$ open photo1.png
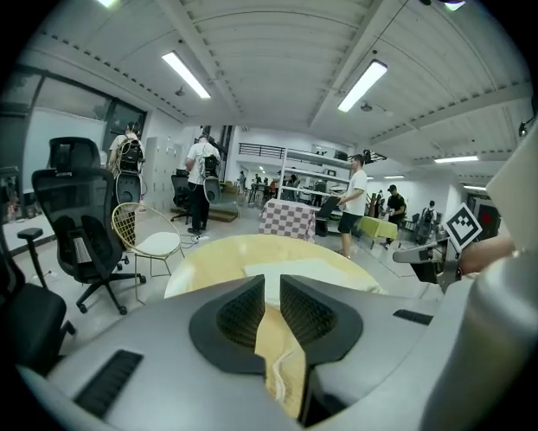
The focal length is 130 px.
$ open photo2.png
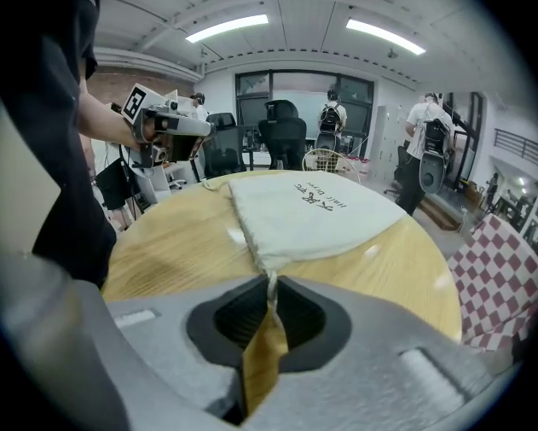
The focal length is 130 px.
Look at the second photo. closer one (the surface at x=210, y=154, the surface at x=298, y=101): the surface at x=210, y=154
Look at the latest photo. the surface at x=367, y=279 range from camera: 0.12 metres
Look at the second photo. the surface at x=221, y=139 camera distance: 1.36 metres
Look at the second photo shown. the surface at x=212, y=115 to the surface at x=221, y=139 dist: 0.31 metres
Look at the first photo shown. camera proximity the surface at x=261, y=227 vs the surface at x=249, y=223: the surface at x=261, y=227
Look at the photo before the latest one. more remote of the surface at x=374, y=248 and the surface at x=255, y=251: the surface at x=374, y=248
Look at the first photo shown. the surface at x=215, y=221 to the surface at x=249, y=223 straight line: 0.84 metres
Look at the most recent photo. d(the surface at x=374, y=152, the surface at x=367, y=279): 3.80 metres
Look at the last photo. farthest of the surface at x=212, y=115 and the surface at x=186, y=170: the surface at x=186, y=170
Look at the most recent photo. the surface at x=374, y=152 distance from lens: 2.45 metres
